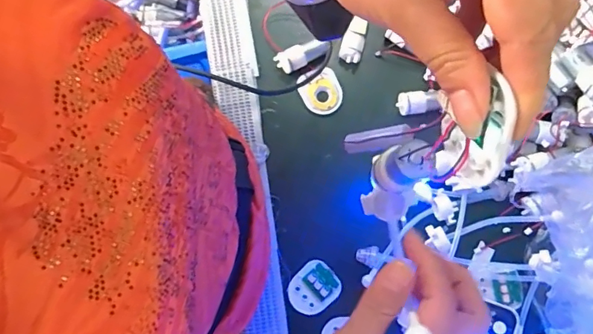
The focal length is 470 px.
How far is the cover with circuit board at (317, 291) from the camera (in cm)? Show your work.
Edge pixels: (293, 309), (332, 270)
Real size: about 6.4 cm
Apparent size = sqrt((332 - 293)^2 + (309 - 270)^2) = 55 px
Distance from the camera = focal length * real size / apparent size = 470 * 6.4 / 55 = 54.7 cm
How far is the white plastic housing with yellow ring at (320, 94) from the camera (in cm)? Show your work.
Edge pixels: (305, 107), (338, 81)
Real size: about 5.2 cm
Apparent size = sqrt((338 - 305)^2 + (107 - 81)^2) = 42 px
Distance from the camera = focal length * real size / apparent size = 470 * 5.2 / 42 = 58.2 cm
